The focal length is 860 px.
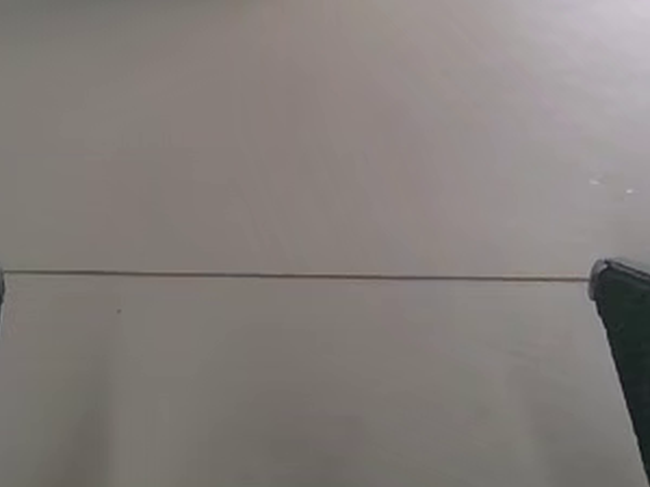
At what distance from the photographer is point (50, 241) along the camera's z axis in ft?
0.597

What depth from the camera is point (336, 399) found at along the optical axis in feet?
0.494

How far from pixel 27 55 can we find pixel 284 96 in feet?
0.279

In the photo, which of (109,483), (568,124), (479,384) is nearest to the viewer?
(109,483)

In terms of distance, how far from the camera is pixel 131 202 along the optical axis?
197 mm

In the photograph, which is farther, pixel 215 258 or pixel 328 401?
pixel 215 258

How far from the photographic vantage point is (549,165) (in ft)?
0.735

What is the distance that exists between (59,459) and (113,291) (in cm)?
4.4

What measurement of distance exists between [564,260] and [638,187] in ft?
0.137

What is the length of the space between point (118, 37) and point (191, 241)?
0.121 meters

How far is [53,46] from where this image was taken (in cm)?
26.8

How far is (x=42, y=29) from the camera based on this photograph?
0.280m

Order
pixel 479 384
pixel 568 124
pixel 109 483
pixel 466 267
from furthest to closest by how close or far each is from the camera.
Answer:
pixel 568 124
pixel 466 267
pixel 479 384
pixel 109 483

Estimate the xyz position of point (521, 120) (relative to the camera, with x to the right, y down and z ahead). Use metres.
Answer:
(0.053, -0.034, 0.244)

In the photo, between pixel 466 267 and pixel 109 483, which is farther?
pixel 466 267

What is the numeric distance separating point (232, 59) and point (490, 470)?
6.58 inches

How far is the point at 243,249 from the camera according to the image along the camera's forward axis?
18.5 centimetres

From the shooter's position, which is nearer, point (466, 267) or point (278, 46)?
point (466, 267)

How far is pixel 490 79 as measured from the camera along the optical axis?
0.267 m

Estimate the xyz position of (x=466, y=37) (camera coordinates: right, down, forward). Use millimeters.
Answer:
(47, -69, 294)

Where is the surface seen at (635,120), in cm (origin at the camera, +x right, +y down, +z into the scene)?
(8.5, -3.4, 24.8)

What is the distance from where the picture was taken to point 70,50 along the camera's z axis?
0.267 meters

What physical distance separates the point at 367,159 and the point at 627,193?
6.3 centimetres
